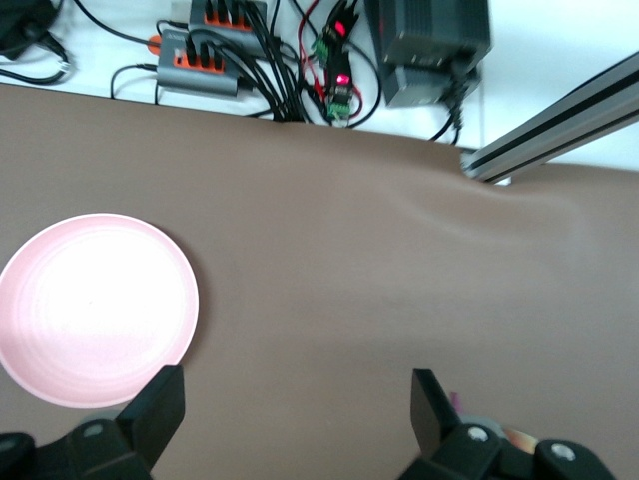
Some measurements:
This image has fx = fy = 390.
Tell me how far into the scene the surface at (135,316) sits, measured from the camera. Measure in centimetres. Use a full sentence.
In this image, the depth of the surface at (135,316) is roughly 42.1 centimetres.

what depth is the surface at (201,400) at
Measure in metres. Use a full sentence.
From the lens, the surface at (201,400) is about 0.428 metres away.

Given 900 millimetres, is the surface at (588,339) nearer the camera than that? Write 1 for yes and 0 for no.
1

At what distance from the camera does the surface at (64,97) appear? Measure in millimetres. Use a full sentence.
The distance between the lens and the surface at (64,97) is 443 millimetres.

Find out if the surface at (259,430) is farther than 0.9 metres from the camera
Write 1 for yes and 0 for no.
0

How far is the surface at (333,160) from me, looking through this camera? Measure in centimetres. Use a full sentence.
The estimated depth of the surface at (333,160) from the camera is 49.7 centimetres.

